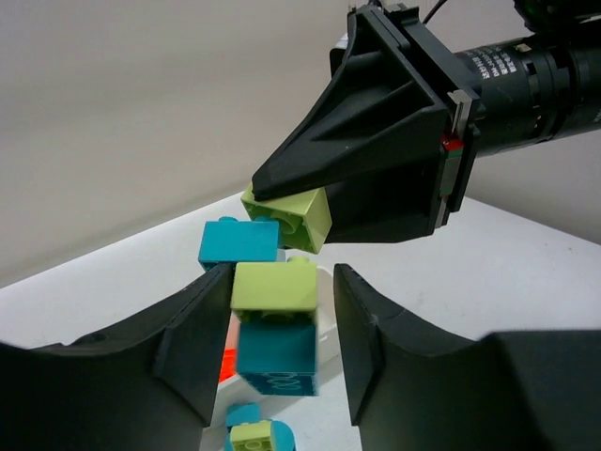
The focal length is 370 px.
Compute the real length of the small cyan plastic brick at (x=239, y=242). Roughly is fine. Tell me briefly. 3 cm end to end.
how far between the large cyan plastic brick at (x=277, y=352) and the small cyan plastic brick at (x=239, y=242)
Roughly is fine. Answer in a sentence. My estimate is 5 cm.
